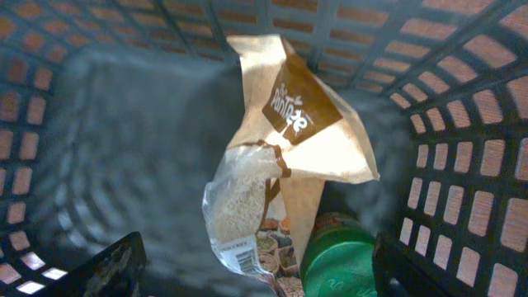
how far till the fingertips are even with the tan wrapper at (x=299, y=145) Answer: Close to 8.8 cm.
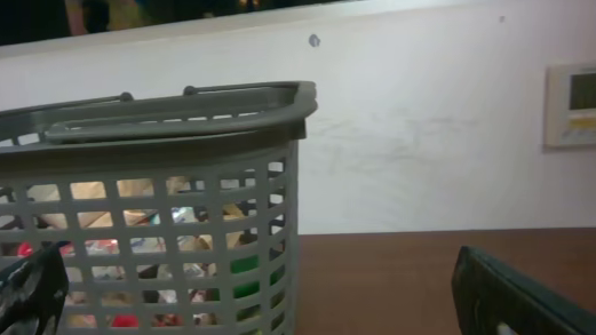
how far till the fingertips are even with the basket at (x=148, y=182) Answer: Close to 15.2 cm.
